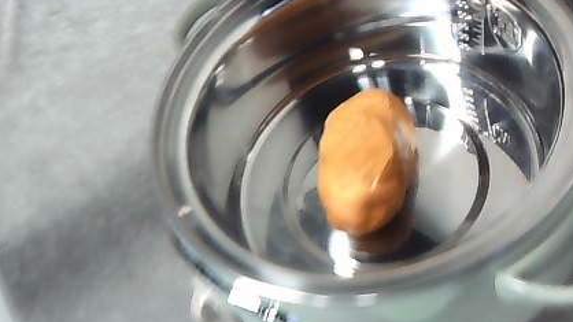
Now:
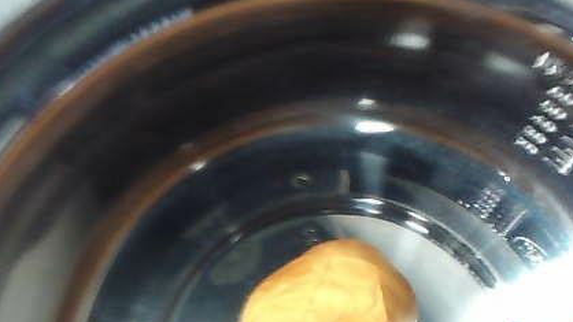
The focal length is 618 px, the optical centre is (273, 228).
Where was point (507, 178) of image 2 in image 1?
[464, 62]
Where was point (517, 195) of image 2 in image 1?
[470, 69]
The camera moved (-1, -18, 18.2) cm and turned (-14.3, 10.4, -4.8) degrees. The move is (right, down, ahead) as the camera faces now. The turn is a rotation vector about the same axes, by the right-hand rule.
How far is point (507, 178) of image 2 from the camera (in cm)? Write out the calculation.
Match in image 1: (464, 62)
Lens distortion: small
Without the rotation = (464, 62) rotated by (14.3, -10.4, 4.8) degrees = (379, -94)
Shift in y = -94 - 178 = -272 px
Pixels from centre = -94 - 228 = -322 px
Depth = (focal length * move down - pixels from centre * move ahead) / shift = (618 * (-18) - (-322) * 18.2) / (-272) = (-11124 - (-5860.4)) / (-272) = -5263.6 / (-272) = 19.4 cm
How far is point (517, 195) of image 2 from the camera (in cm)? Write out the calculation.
Match in image 1: (470, 69)
Lens distortion: small
Without the rotation = (470, 69) rotated by (14.3, -10.4, 4.8) degrees = (384, -85)
Shift in y = -85 - 195 = -280 px
Pixels from centre = -85 - 228 = -313 px
Depth = (focal length * move down - pixels from centre * move ahead) / shift = (618 * (-18) - (-313) * 18.2) / (-280) = (-11124 - (-5696.6)) / (-280) = -5427.4 / (-280) = 19.4 cm
